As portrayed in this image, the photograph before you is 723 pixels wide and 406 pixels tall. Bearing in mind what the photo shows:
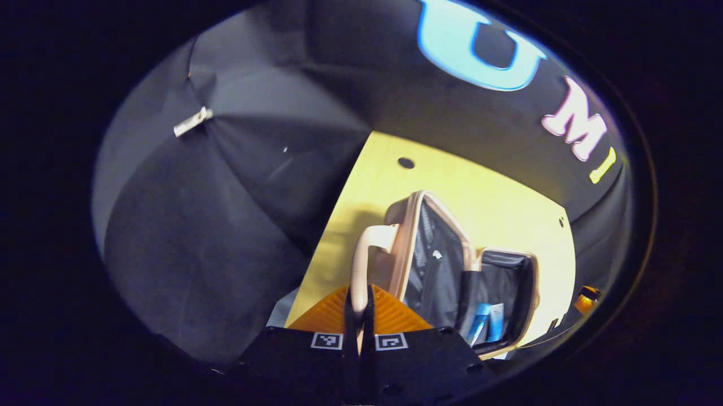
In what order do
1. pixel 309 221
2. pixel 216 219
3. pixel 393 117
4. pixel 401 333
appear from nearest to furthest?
pixel 401 333, pixel 216 219, pixel 393 117, pixel 309 221

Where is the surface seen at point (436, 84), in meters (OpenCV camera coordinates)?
(0.185, -0.341, 0.321)

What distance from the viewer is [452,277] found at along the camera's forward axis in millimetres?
290

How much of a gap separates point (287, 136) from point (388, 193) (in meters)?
0.35

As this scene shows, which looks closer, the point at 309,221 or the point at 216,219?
the point at 216,219

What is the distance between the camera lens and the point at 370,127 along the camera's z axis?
591mm

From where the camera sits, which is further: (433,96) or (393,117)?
(393,117)

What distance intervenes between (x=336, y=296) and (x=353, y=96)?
557 mm

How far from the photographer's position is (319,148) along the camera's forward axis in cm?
57.9

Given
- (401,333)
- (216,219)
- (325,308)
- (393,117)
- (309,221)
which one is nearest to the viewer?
(401,333)

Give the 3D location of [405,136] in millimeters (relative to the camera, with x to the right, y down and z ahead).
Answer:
(155, -280, 582)

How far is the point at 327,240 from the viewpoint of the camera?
0.38 metres

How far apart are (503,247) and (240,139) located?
808mm

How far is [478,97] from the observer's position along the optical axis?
11.90 inches

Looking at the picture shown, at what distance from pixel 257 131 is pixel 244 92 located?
0.448 feet

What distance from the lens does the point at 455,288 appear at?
0.908 ft

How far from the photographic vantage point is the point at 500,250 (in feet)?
1.01

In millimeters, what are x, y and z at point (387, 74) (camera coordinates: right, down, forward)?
(65, -377, 336)

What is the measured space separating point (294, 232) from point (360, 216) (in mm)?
339

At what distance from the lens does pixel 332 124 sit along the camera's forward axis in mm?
534

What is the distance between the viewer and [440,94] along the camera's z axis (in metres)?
0.35

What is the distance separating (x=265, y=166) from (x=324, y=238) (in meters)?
0.30

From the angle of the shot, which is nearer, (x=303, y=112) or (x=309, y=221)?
(x=303, y=112)
